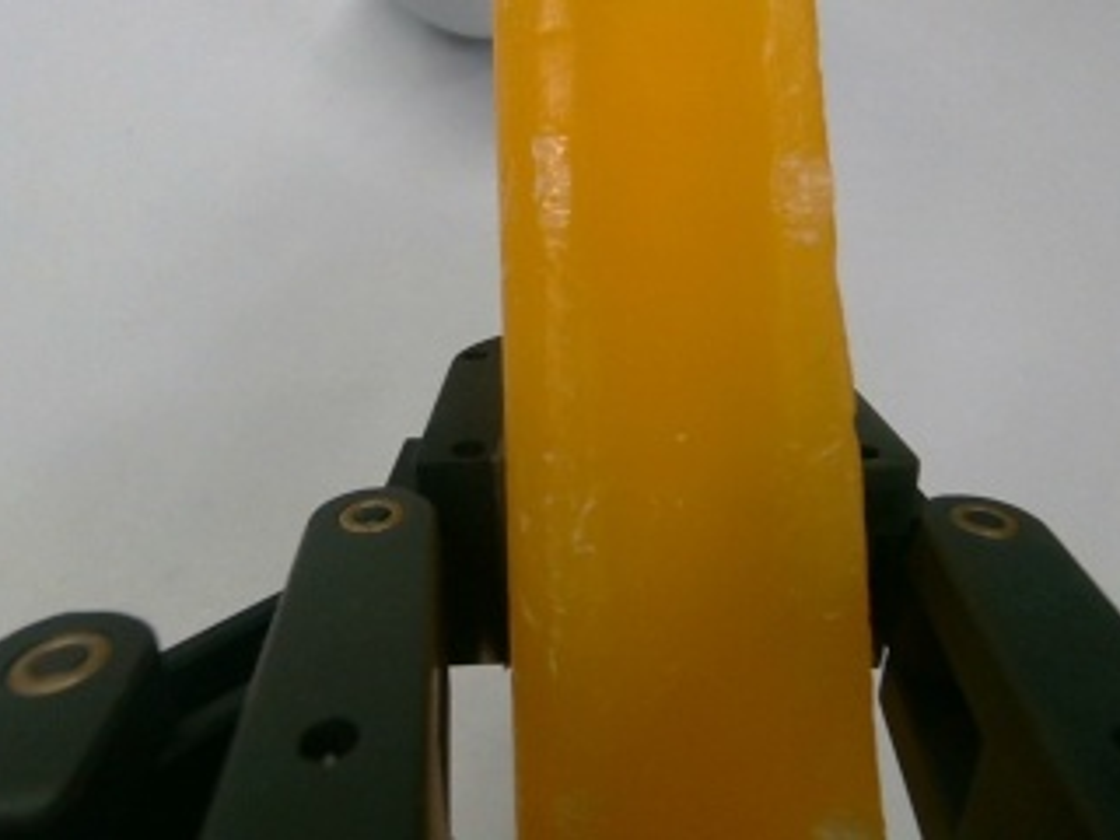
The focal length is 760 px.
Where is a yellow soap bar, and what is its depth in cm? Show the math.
Position in the image: (684, 474)
Endpoints: (510, 425), (853, 412)
Size in the image = sqrt((853 - 510)^2 + (425 - 412)^2) = 343 px
Actual size ≈ 3.4 cm
Distance from the camera = focal length * actual size / size in the image = 760 * 3.4 / 343 = 7.5 cm
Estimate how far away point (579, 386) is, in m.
0.074
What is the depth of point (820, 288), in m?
0.076
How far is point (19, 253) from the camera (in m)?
0.227
